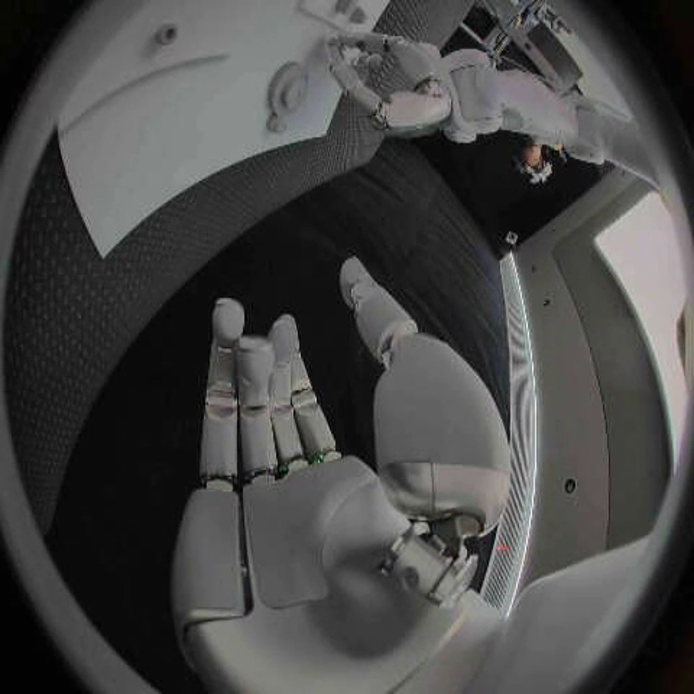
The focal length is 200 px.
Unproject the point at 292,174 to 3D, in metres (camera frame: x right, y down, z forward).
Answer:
(-0.095, -0.270, 0.319)

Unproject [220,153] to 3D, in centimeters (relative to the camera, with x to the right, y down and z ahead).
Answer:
(-13.7, -17.4, 15.4)

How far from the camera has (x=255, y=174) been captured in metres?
0.233

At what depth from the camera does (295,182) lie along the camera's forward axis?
1.151ft

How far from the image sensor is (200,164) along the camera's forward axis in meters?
0.140

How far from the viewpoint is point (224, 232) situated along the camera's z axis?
259mm

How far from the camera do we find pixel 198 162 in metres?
0.137

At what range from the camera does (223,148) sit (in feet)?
0.498

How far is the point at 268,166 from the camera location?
24.6 centimetres

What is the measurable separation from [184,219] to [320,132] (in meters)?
0.266

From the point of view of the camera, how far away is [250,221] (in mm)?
307

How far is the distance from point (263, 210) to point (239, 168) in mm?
123

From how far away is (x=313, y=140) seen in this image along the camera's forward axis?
0.953 ft

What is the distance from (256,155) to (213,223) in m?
0.099

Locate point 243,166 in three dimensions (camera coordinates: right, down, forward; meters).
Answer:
(-0.133, -0.195, 0.203)

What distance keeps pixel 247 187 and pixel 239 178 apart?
0.093ft
